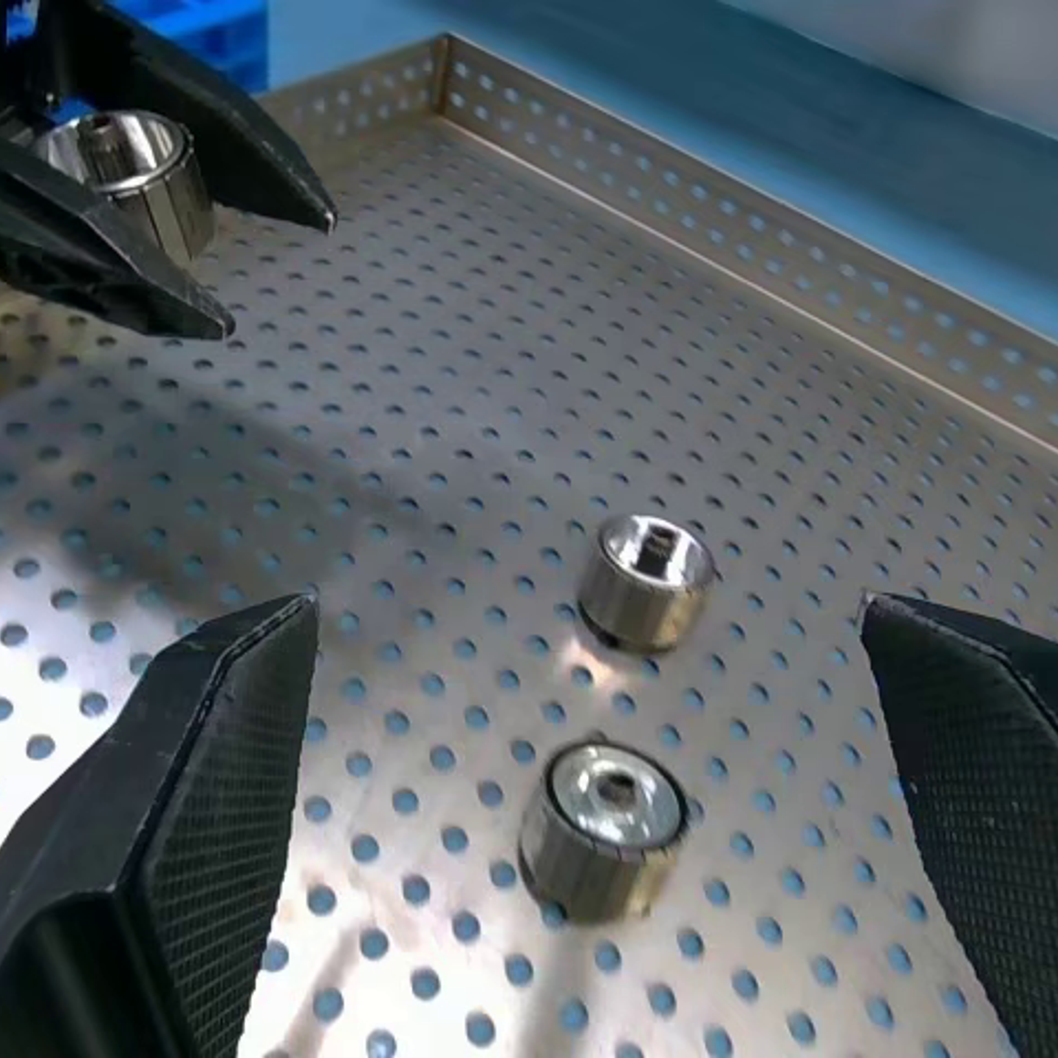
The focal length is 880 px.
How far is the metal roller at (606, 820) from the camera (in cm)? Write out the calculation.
True span ≈ 4.0 cm
Opposite edges: (565, 908), (638, 753)
Span in pixels = √((638 - 565)² + (908 - 753)²) = 171 px
Distance = focal length · true span / span in pixels = 880 · 4.0 / 171 = 20.6 cm
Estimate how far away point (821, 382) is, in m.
0.368
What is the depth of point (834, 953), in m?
0.215
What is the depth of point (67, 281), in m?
0.170
